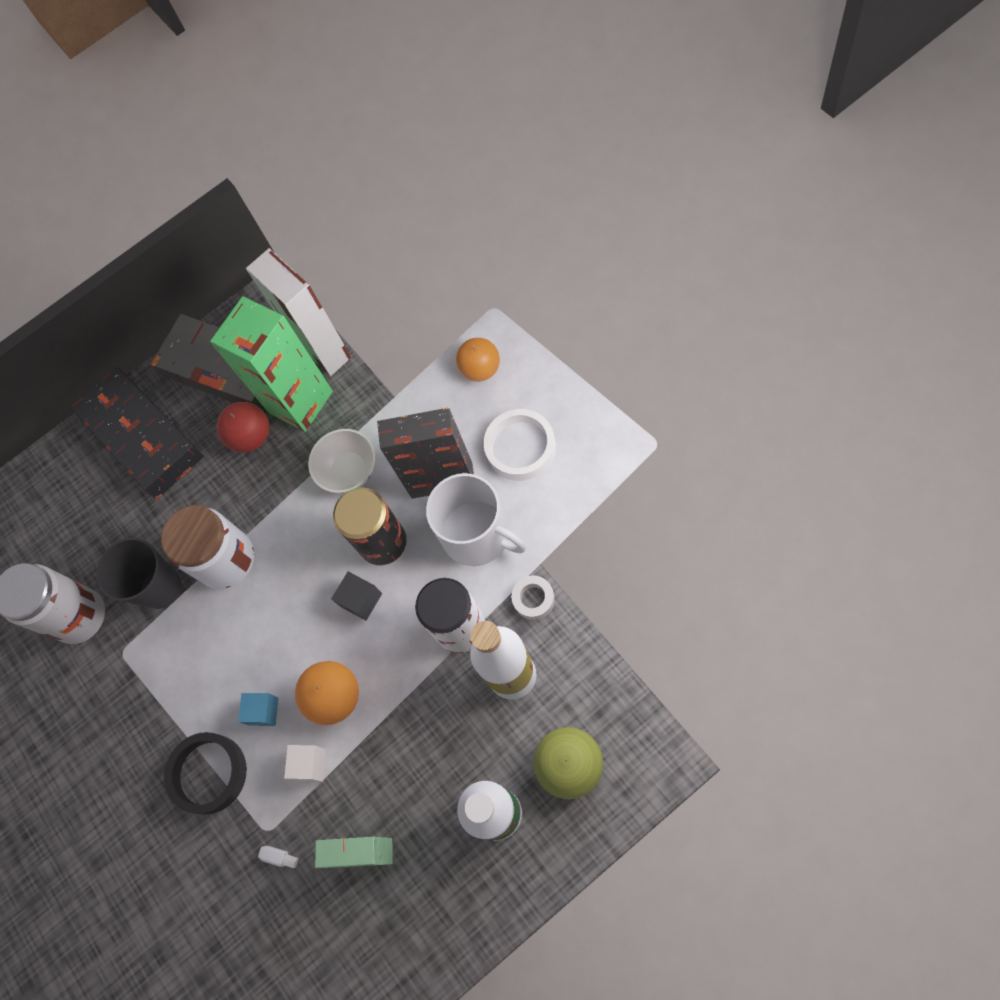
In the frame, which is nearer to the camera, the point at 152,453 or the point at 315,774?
the point at 315,774

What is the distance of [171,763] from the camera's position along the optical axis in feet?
3.94

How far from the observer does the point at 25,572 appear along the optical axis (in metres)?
1.19

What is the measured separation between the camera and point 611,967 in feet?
6.32

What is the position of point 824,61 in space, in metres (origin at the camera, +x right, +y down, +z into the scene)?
(0.865, -1.169, 2.603)

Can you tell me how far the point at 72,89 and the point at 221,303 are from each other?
1893 millimetres

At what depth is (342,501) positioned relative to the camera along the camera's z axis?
3.888ft

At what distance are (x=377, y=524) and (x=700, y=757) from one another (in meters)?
0.47

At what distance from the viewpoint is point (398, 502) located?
1.31 m

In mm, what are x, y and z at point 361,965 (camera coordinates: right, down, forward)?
(-158, 532, 1116)

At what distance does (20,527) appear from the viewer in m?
1.37

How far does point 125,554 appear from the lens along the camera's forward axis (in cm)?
126.2

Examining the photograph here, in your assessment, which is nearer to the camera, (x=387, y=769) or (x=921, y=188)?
(x=387, y=769)

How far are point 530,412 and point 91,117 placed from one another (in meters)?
2.26

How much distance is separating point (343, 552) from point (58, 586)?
35.0 cm

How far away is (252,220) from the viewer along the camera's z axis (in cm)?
143.3

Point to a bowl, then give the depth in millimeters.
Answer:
[342, 461], 1335 millimeters
